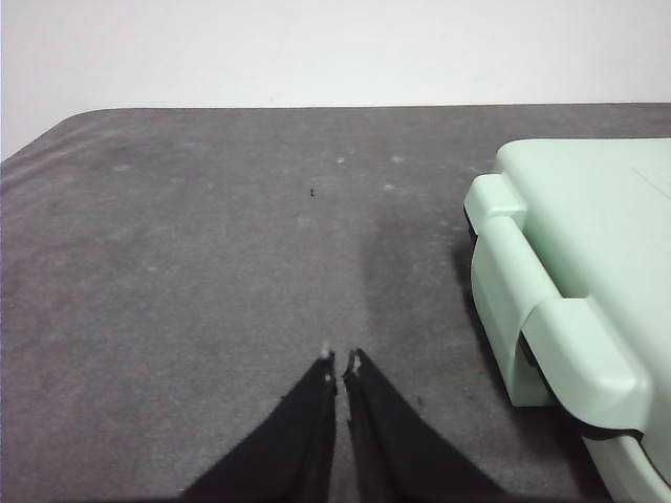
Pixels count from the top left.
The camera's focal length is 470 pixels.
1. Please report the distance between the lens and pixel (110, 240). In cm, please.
38.8 centimetres
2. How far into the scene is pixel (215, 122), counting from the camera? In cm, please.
63.6 centimetres
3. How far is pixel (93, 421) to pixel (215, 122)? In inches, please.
18.6 inches
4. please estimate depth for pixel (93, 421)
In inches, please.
9.6 inches
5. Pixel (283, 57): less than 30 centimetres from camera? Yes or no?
no
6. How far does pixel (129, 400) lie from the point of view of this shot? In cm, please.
25.4 centimetres
